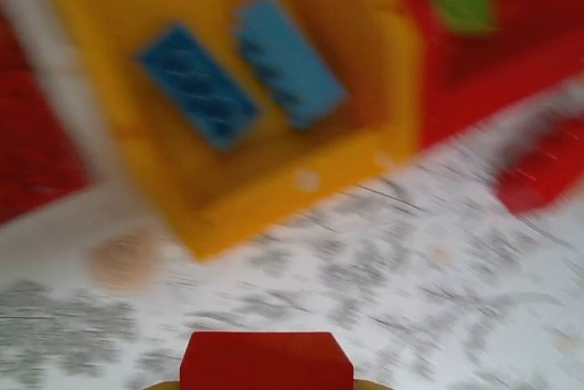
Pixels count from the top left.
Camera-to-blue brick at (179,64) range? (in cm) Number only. 21.4
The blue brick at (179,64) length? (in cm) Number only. 6.3
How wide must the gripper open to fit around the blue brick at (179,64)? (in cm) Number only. 3.0
